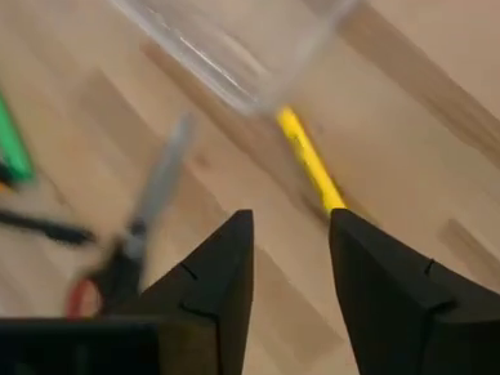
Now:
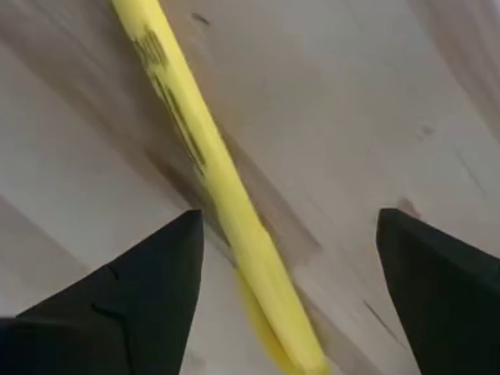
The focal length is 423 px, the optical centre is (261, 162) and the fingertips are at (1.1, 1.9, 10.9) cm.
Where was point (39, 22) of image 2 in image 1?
[256, 141]
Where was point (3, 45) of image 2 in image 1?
[242, 151]
